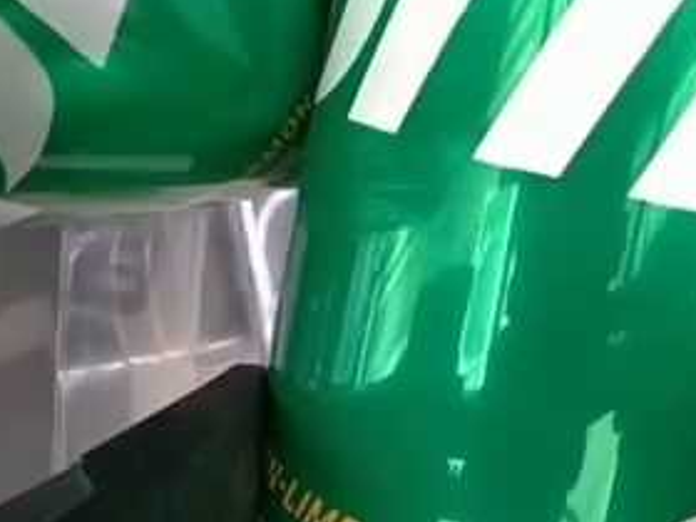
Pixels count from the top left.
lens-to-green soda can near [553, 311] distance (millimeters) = 76
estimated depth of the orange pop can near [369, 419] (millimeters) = not in view
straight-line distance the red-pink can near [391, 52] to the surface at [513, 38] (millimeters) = no red-pink can visible
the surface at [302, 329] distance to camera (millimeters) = 89
